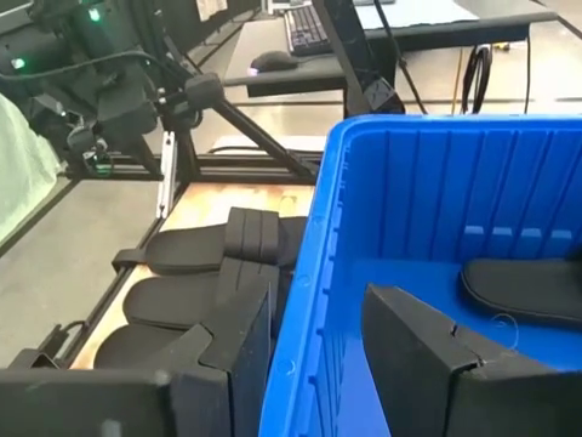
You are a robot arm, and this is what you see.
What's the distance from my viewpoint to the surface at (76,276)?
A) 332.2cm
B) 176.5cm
B

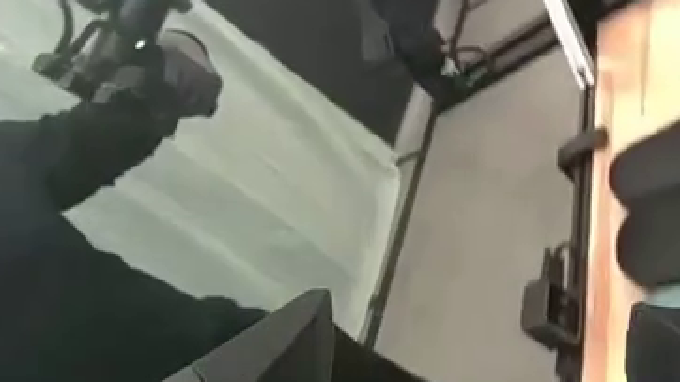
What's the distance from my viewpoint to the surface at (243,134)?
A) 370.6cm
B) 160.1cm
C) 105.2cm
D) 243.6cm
D

